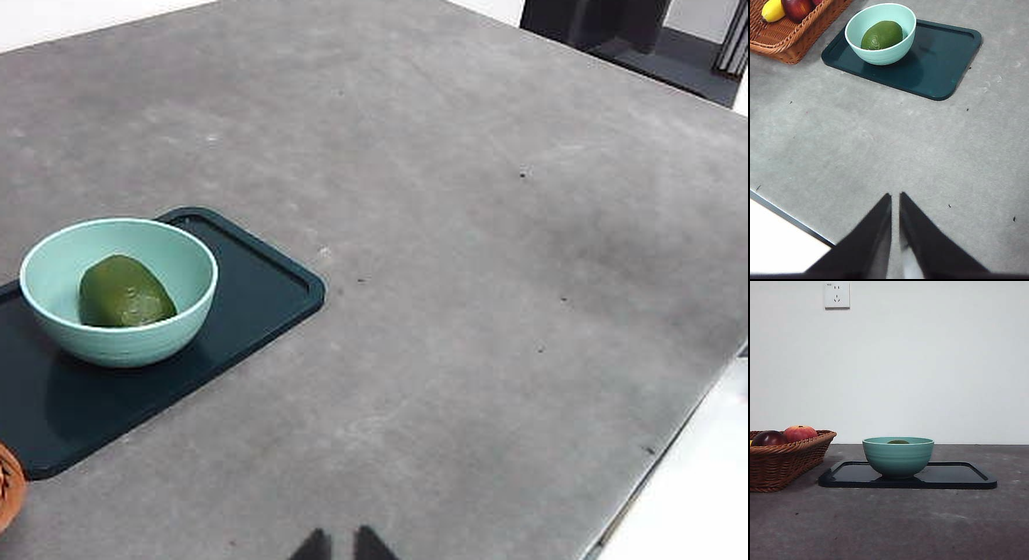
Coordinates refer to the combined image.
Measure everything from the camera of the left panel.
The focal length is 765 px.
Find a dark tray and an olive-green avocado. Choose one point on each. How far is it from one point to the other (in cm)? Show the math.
Dark tray: pixel (10, 383), depth ≈ 48.8 cm
Olive-green avocado: pixel (127, 292), depth ≈ 49.4 cm
Gap in the image plane ≈ 9.2 cm
Depth gap = 49.4 - 48.8 = 0.6 cm
Distance = √(gap in the image plane² + depth gap²) = √(9.2² + 0.6²) = 9.2 cm
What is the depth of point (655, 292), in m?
0.641
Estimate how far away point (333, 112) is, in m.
0.828
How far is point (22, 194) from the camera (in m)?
0.651
